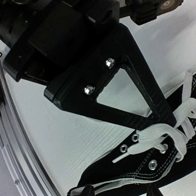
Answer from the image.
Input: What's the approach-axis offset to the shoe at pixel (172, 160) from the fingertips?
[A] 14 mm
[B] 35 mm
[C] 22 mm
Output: [B]
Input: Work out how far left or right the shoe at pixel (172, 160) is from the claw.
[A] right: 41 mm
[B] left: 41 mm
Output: [A]
